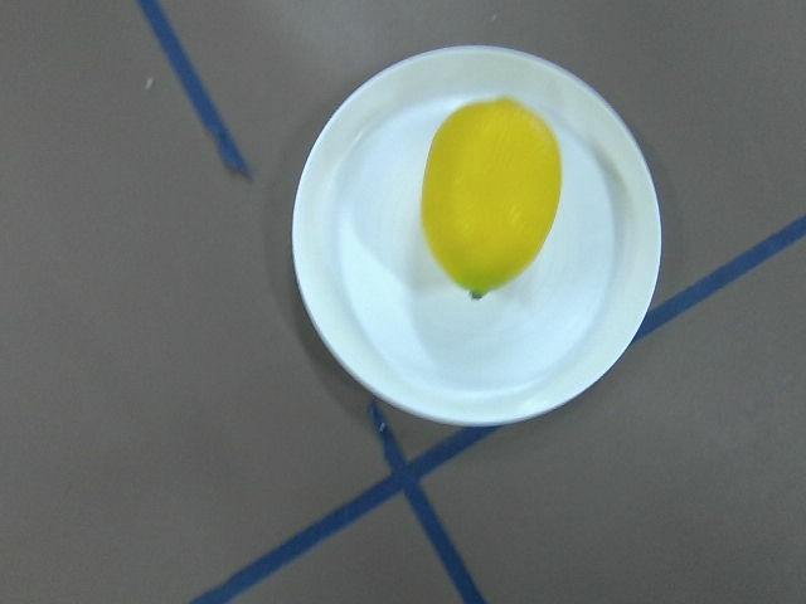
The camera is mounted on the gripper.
Question: Kindly provide the distance between the plate at column 501, row 357 and the lemon at column 494, row 170. Measure in centimeters. Leave out the unit.
Answer: 9.8

Question: Hey, how wide's the plate (centimeters)? Leave out the unit.
Answer: 19.1

Question: How far away from the viewer does the lemon sit (centimeters)? Leave out the unit.
Answer: 25.9

